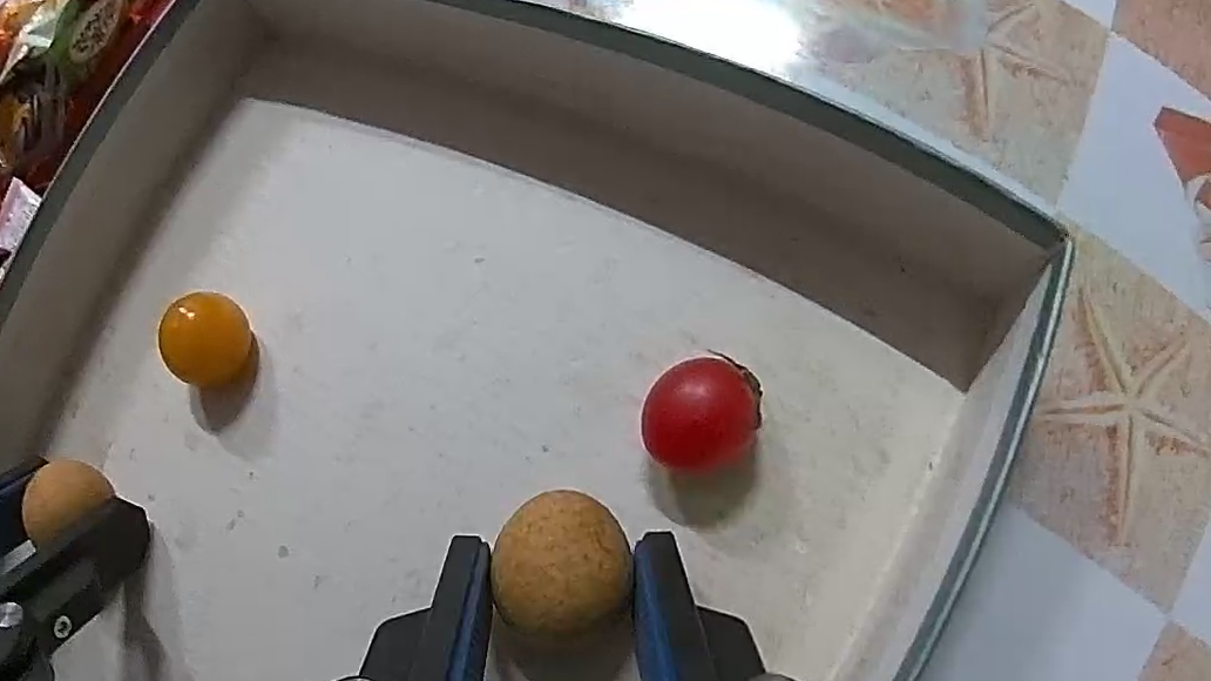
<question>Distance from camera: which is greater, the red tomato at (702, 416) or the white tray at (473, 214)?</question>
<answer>Of the red tomato at (702, 416) and the white tray at (473, 214), the one farther from the camera is the white tray.</answer>
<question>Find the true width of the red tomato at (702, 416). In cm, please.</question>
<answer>A grasp on the red tomato at (702, 416) requires a jaw opening of about 2.0 cm.</answer>
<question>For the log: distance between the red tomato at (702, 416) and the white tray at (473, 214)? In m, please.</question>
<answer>Going straight from the red tomato at (702, 416) to the white tray at (473, 214) covers 0.069 m.</answer>
